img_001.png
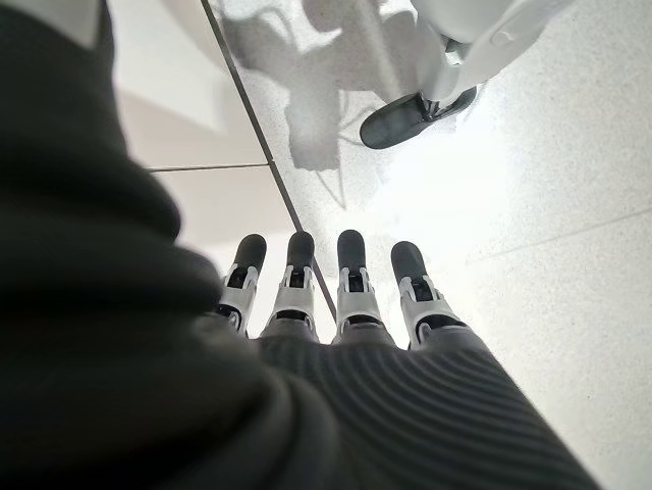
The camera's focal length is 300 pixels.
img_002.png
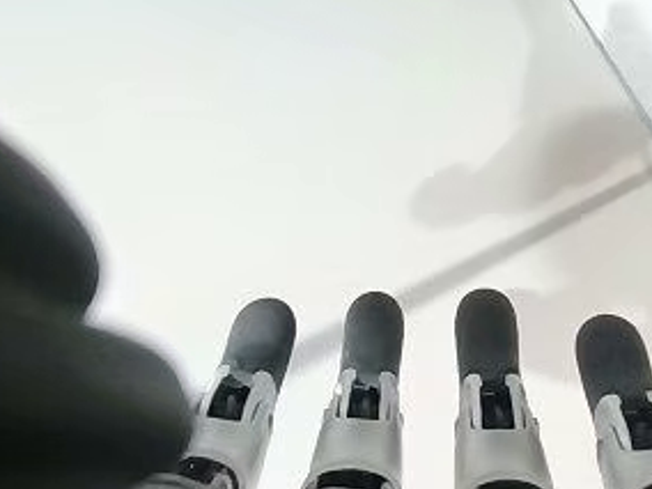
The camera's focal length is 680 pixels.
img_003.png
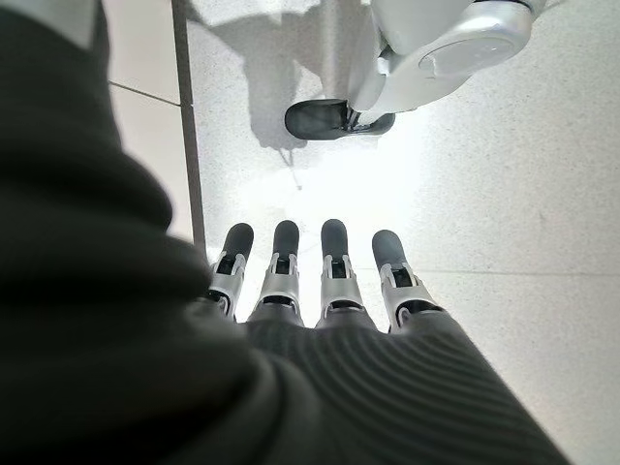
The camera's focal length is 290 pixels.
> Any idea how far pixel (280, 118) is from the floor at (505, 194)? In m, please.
0.40
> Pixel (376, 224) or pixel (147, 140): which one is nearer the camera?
pixel (147, 140)
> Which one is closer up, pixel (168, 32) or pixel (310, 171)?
pixel (168, 32)
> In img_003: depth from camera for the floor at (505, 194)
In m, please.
0.48
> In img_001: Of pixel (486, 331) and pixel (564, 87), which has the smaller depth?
pixel (564, 87)
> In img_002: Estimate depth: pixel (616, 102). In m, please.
0.43
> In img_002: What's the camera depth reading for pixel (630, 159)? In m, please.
0.40
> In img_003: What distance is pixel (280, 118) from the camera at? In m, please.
0.48
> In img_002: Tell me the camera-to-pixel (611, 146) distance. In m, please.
0.39
